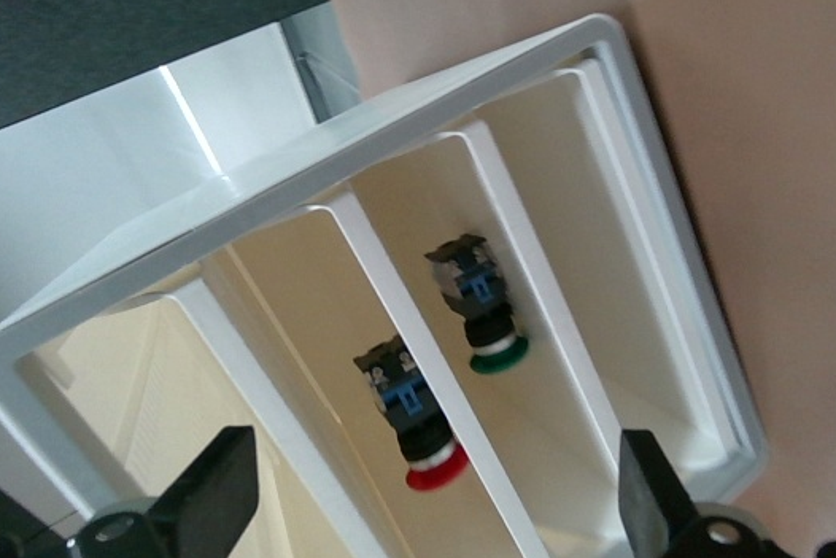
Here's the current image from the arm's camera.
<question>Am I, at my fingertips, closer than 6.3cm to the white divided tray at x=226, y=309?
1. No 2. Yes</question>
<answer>1</answer>
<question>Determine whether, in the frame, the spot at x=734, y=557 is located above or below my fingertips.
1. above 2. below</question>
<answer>2</answer>
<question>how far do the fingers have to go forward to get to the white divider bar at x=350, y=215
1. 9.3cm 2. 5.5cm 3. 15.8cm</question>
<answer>1</answer>
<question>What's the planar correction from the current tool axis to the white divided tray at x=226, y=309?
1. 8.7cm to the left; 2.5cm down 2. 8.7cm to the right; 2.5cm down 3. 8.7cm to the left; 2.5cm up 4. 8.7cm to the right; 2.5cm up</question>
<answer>3</answer>
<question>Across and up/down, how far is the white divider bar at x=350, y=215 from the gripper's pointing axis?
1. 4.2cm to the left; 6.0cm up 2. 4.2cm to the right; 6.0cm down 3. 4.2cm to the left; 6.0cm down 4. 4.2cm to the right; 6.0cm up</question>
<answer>1</answer>
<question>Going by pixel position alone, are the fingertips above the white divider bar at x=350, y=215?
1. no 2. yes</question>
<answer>1</answer>
